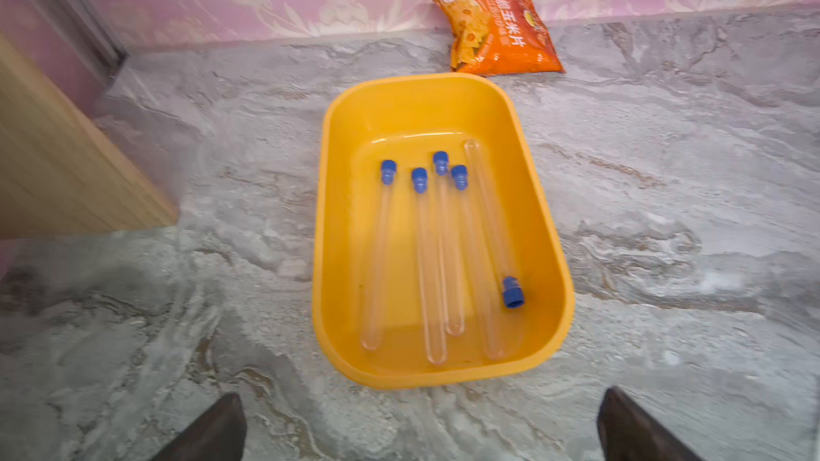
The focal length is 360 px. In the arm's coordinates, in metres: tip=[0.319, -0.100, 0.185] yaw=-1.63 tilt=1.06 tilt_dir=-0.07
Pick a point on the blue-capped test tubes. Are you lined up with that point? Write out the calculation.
Blue-capped test tubes: pixel (428, 270)
Where the gripper would land, going straight down: (419, 442)
Offset right in the picture ≈ 0.006 m
Offset up in the picture ≈ 0.114 m
Picture right, in the arm's axes = (cos(yaw), sin(yaw)) = (cos(-1.63), sin(-1.63)) = (-0.059, -0.998)
Picture up, in the arm's axes = (-sin(yaw), cos(yaw)) = (0.998, -0.059)
Move = offset right × picture right + offset up × picture up = 0.006 × (-0.059, -0.998) + 0.114 × (0.998, -0.059) = (0.113, -0.013) m
Goal = tip + move = (0.319, -0.100) + (0.113, -0.013) = (0.432, -0.113) m
Distance to move = √(0.113² + (-0.013)²) = 0.114 m
Lined up (within 0.02 m)? 0.114 ≥ 0.02, so no
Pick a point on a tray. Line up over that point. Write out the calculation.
Tray: pixel (415, 109)
Where the gripper would land, going straight down: (419, 442)
Offset right in the picture ≈ -0.008 m
Offset up in the picture ≈ 0.262 m
Picture right, in the arm's axes = (cos(yaw), sin(yaw)) = (cos(-1.63), sin(-1.63)) = (-0.059, -0.998)
Picture up, in the arm's axes = (-sin(yaw), cos(yaw)) = (0.998, -0.059)
Move = offset right × picture right + offset up × picture up = -0.008 × (-0.059, -0.998) + 0.262 × (0.998, -0.059) = (0.262, -0.007) m
Goal = tip + move = (0.319, -0.100) + (0.262, -0.007) = (0.581, -0.107) m
Distance to move = √(0.262² + (-0.007)²) = 0.262 m
Lined up to begin with (within 0.02 m)? 0.262 ≥ 0.02, so no
